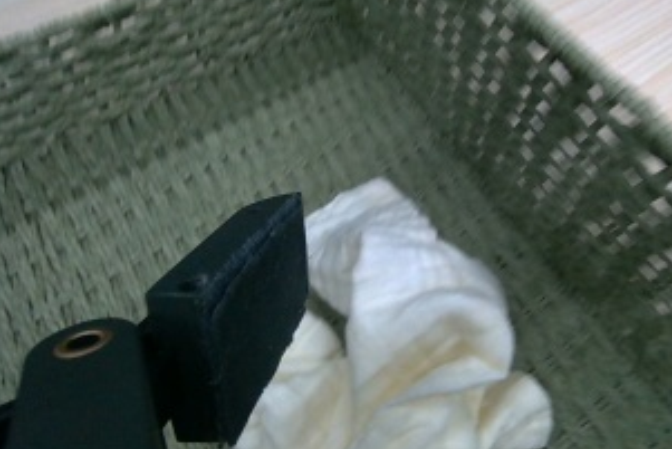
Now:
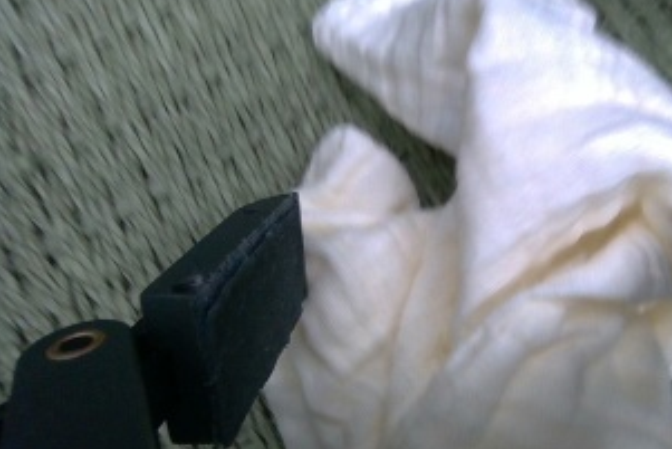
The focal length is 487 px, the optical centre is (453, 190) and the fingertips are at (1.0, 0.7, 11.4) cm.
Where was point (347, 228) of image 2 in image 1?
[298, 373]
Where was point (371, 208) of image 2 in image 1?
[312, 359]
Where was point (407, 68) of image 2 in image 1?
[329, 273]
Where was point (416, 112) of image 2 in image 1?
[336, 298]
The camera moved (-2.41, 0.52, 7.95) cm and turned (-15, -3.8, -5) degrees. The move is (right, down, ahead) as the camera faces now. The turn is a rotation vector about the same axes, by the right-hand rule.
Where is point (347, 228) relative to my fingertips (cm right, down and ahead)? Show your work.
Match in image 1: (298, 373)
Lens distortion: small, but the shift is too small to rely on once the turn is undone
Depth by eye ~ 11.4 cm
Right of the camera = (x - centre x) * depth / focal length = (347 - 453) * 11.4 / 487 = -2.5 cm
Down from the camera = (y - centre y) * depth / focal length = (228 - 190) * 11.4 / 487 = 0.9 cm
From the fingertips = (right, down, depth) - fingertips = (-2.5, 0.9, 11.4) - (1.0, 0.7, 11.4) = (-3.5, 0.2, 0.0) cm
Between the fingers? maybe
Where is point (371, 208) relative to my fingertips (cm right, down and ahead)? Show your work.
Match in image 1: (312, 359)
Lens distortion: small
Without the rotation = (312, 359) rotated by (15, 3.8, 5) degrees = (345, 213)
Shift in x = 345 - 371 = -26 px
Pixels from centre = 345 - 453 = -108 px
Depth = (focal length * move right - pixels from centre * move ahead) / shift = (487 * (-2.41) - (-108) * 7.95) / (-26) = (-1173.67 - (-858.6)) / (-26) = -315.07 / (-26) = 12.1 cm
Right of the camera = (x - centre x) * depth / focal length = (371 - 453) * 12.1 / 487 = -2.0 cm
Down from the camera = (y - centre y) * depth / focal length = (208 - 190) * 12.1 / 487 = 0.4 cm
From the fingertips = (right, down, depth) - fingertips = (-2.0, 0.4, 12.1) - (1.0, 0.7, 11.4) = (-3.0, -0.3, 0.7) cm
Between the fingers? maybe
